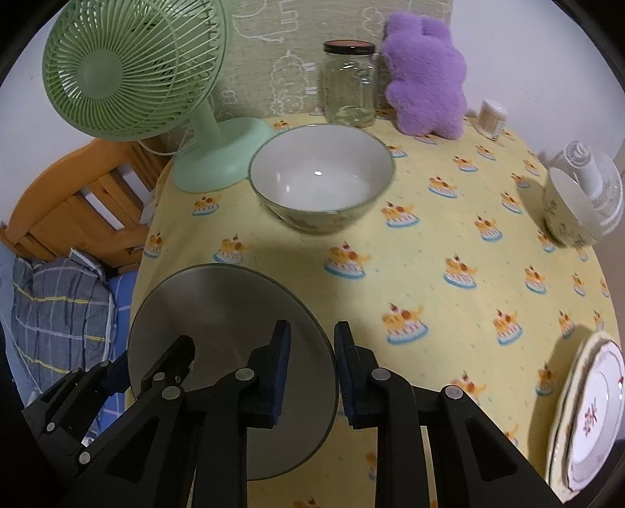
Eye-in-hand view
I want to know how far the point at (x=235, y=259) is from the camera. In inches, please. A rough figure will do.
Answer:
9 in
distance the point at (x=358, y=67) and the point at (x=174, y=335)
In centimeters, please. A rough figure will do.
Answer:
35 cm
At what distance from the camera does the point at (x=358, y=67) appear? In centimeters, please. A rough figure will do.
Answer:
23 cm
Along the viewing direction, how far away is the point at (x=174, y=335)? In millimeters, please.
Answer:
126 mm
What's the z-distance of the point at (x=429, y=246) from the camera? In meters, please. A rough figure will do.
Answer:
0.22 m
